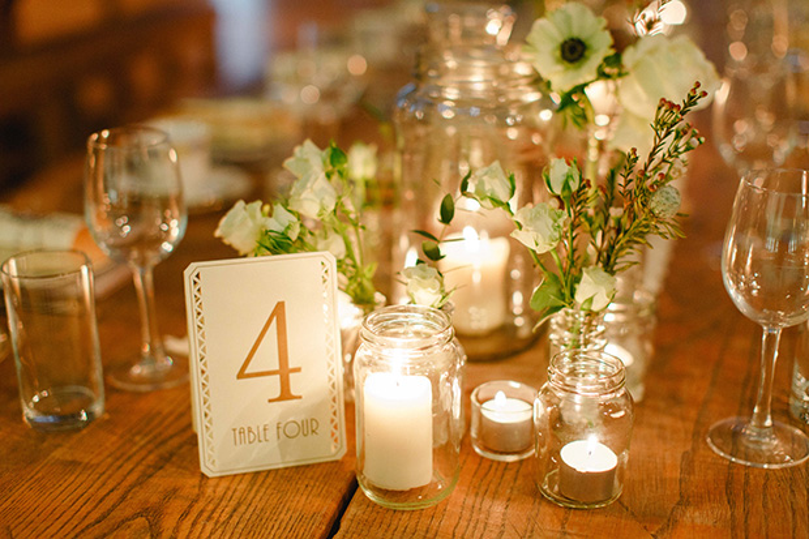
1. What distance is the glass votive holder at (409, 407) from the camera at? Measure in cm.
About 81.6 cm.
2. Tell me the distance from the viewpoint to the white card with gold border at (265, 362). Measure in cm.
About 85.6 cm.
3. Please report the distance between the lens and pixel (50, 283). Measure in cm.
About 88.7 cm.
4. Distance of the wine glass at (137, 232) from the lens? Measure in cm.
About 98.6 cm.
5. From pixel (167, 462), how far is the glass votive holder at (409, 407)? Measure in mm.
About 176 mm.
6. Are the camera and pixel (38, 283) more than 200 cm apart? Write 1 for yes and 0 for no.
0
